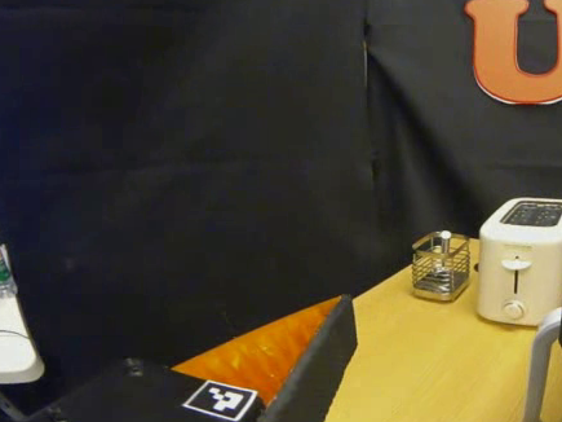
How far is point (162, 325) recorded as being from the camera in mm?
853

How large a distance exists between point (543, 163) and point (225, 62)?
2.361ft

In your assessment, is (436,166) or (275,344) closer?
(275,344)

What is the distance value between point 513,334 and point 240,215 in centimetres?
59.2

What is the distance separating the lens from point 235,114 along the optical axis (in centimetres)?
83.0

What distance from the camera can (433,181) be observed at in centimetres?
96.2

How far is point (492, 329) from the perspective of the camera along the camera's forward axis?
0.48 m

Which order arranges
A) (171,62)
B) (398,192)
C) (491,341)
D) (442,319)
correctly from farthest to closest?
(398,192) > (171,62) > (442,319) > (491,341)

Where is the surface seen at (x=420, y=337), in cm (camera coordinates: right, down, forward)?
(16.2, 19.2, 50.0)

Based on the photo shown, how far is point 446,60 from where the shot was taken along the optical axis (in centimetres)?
83.4

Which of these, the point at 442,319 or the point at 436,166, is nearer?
the point at 442,319

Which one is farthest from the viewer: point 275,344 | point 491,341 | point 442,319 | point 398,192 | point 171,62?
point 398,192

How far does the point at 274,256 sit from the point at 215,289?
0.539 ft

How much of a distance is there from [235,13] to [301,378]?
2.709 ft

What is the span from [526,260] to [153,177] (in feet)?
2.17

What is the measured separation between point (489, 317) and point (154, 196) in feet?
2.06

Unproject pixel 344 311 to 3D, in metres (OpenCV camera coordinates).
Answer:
(0.020, 0.042, 0.149)

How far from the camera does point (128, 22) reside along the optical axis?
67.6 centimetres

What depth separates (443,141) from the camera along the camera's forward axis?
0.90 meters

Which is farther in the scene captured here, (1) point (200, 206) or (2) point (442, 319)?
(1) point (200, 206)

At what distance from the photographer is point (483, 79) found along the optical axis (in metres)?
0.79

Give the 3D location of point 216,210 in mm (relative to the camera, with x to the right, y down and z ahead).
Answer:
(-136, 3, 860)

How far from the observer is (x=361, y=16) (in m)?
0.90
